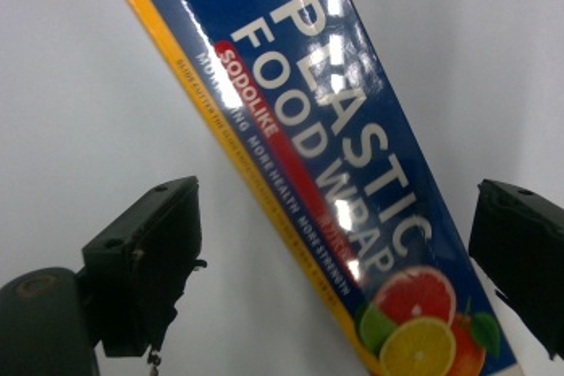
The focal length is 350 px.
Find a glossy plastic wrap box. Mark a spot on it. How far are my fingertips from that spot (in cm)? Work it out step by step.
Where the fingertips would meet: pixel (327, 202), depth ≈ 11.2 cm
Glossy plastic wrap box: pixel (269, 50), depth ≈ 9.3 cm
Forward = object depth - fingertip depth = 9.3 - 11.2 = -1.9 cm
Right of the fingertips ≈ -1.7 cm
Down from the fingertips ≈ -4.1 cm
Straight-line distance = √(forward² + right² + down²) = √((-1.9)² + (-1.7)² + (-4.1)²) = 4.8 cm
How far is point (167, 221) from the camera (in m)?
0.077
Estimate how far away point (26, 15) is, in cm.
12.6
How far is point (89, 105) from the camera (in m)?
0.137
